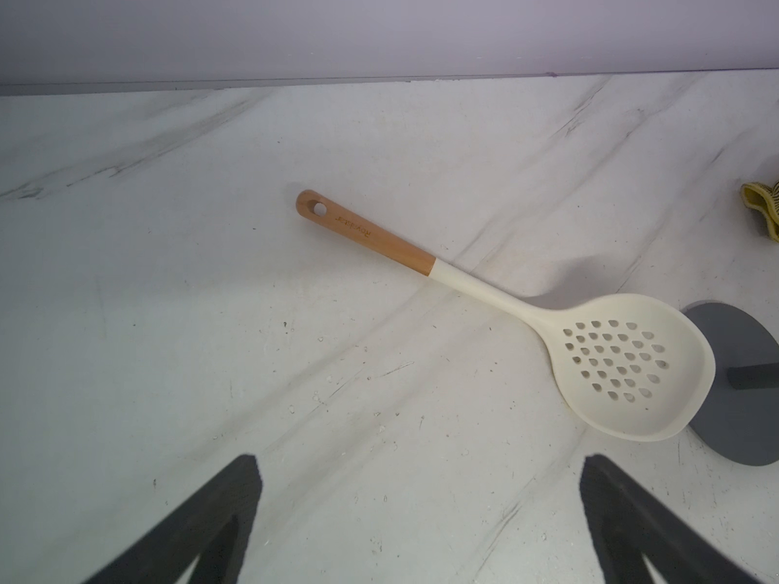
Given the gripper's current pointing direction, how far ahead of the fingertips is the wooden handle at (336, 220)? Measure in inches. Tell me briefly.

The wooden handle: 8.0 inches.

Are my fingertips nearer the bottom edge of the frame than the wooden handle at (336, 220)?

Yes.

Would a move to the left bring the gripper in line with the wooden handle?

yes

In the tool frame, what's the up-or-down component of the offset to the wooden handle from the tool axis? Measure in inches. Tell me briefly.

Around 0.5 inches up, I think.

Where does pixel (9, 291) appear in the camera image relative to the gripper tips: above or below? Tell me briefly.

Pixel (9, 291) appears above the gripper tips in the camera image.

